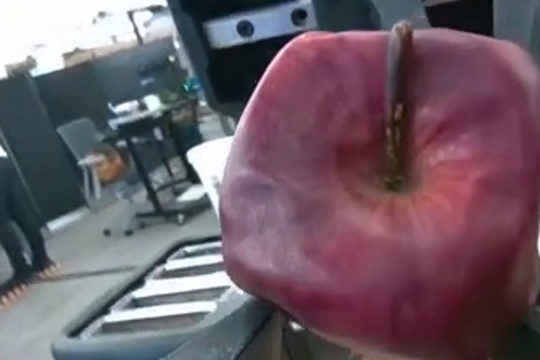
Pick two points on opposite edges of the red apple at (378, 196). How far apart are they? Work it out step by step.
True size ≈ 5.4 cm
Endpoints: (223, 179), (539, 214)
Apparent size = sqrt((539 - 223)^2 + (214 - 179)^2) = 318 px
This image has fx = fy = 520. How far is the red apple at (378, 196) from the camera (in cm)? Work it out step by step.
Distance = focal length * true size / apparent size = 520 * 5.4 / 318 = 8.8 cm
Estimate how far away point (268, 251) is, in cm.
9.0
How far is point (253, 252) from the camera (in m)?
0.09
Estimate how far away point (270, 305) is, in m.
0.10
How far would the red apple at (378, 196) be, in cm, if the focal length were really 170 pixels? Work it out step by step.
Distance = focal length * true size / apparent size = 170 * 5.4 / 318 = 2.9 cm
